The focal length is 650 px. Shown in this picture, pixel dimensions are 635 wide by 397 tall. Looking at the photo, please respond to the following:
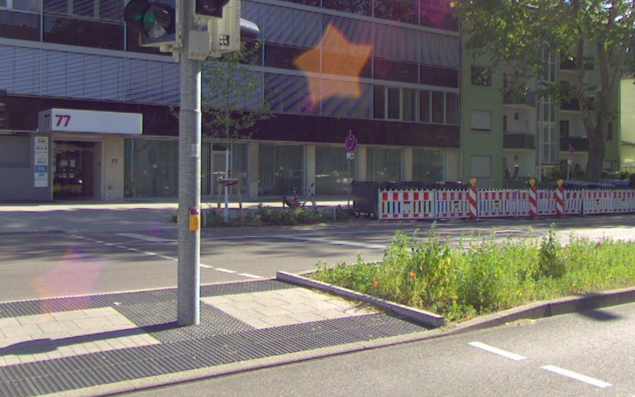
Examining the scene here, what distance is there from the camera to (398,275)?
7.32 meters

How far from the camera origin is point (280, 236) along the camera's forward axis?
14.3 meters

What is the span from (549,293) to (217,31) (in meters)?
4.46

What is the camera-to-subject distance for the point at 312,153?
34540 millimetres

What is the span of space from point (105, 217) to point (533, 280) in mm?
13939

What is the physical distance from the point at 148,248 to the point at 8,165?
1651cm

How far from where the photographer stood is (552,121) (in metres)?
47.8

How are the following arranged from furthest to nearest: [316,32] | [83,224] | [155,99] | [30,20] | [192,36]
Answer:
[316,32], [155,99], [30,20], [83,224], [192,36]

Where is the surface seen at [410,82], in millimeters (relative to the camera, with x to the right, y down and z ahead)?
(5231, -6422, 37768)

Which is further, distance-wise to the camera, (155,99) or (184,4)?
(155,99)

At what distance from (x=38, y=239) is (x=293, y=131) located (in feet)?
68.7

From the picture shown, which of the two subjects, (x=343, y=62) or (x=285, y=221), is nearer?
(x=285, y=221)

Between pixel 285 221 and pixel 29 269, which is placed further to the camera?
pixel 285 221

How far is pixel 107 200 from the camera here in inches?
997

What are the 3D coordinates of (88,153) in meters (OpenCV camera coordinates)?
(-10.62, -1.96, 28.97)

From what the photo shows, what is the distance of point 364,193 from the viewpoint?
2333cm

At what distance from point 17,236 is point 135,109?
14.6 m

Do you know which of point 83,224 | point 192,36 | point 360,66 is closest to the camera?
point 192,36

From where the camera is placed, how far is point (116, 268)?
28.8ft

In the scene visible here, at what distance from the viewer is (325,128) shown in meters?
34.3

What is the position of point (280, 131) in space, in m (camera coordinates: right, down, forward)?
(-1.87, -3.23, 32.45)

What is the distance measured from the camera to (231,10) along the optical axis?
18.4 ft

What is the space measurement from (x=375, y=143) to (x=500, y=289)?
30569 mm
